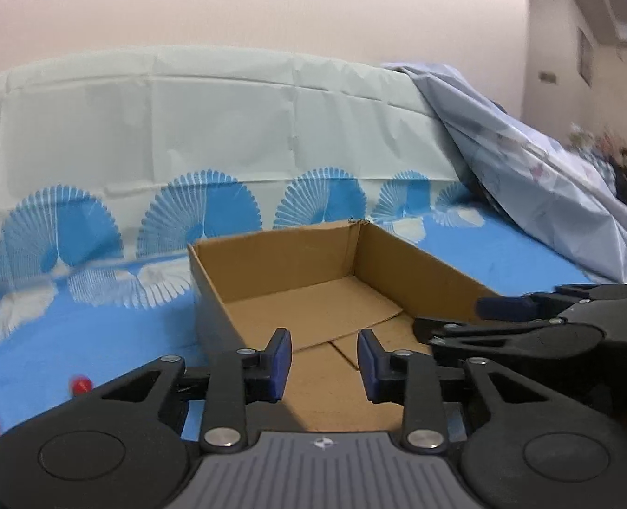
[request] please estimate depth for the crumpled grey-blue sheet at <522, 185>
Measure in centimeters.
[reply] roughly 92.6 centimeters
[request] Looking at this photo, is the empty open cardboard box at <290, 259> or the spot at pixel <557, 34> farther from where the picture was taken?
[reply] the spot at pixel <557, 34>
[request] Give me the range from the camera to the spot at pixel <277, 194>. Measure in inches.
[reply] roughly 30.1 inches
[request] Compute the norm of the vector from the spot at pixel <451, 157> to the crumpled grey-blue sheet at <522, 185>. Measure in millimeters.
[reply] roughly 266 millimeters
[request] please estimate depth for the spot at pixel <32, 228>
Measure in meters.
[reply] roughly 0.467 meters
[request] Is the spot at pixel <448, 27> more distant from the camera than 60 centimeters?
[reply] yes
